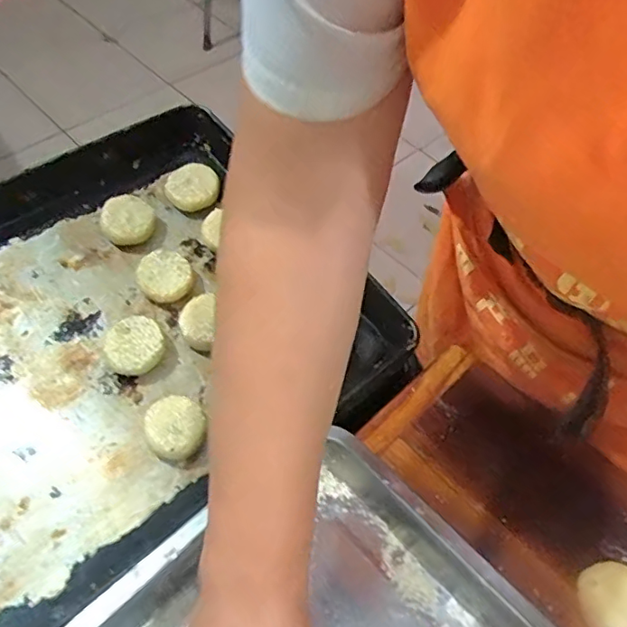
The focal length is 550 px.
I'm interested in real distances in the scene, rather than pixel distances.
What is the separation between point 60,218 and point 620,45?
0.610 m

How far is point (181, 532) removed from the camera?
393 mm

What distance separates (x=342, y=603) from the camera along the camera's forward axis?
41.6 cm

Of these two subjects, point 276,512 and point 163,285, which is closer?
point 276,512

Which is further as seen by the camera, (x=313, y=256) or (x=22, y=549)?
(x=22, y=549)

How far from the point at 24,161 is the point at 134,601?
1.822m

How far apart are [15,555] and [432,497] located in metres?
0.351

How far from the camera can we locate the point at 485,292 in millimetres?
494

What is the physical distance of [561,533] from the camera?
1.598ft

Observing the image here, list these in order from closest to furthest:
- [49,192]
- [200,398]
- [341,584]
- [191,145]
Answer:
[341,584]
[200,398]
[49,192]
[191,145]

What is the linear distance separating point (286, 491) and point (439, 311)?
13.34 inches

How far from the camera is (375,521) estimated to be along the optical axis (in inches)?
17.42

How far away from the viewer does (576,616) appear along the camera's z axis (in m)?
0.435

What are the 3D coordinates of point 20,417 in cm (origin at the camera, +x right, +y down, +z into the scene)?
(-26.9, 9.6, 50.9)

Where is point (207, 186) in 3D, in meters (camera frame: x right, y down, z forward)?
(-0.124, -0.148, 0.647)

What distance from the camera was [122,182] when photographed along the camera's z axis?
655 mm

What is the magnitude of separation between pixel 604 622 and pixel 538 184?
384 millimetres

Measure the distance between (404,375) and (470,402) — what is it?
0.094 metres

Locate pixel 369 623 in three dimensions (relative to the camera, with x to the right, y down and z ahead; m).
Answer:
(0.041, 0.228, 0.407)

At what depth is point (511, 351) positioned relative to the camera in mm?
494

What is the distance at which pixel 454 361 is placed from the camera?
1.849 ft

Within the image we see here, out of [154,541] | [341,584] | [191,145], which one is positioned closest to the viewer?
[341,584]
